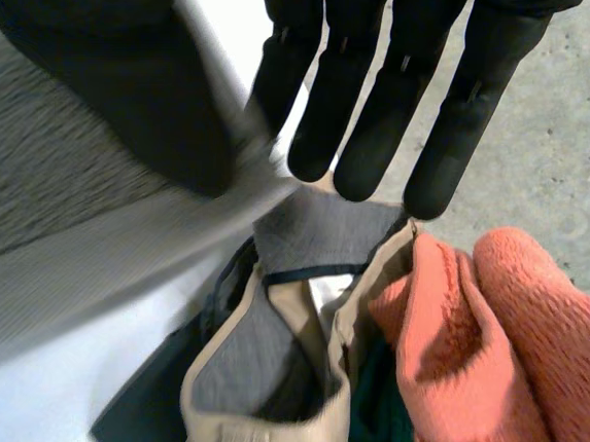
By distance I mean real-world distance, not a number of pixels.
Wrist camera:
Input: I'd like to know the distance between the spot at pixel (128, 309) and the spot at pixel (562, 36). Round it.
Output: roughly 51cm
Input: What is the depth value of the spot at pixel (67, 346)? Round it.
Output: roughly 15cm
Input: Of the spot at pixel (354, 74) and the spot at pixel (128, 309), which has the smaller depth?
Output: the spot at pixel (354, 74)
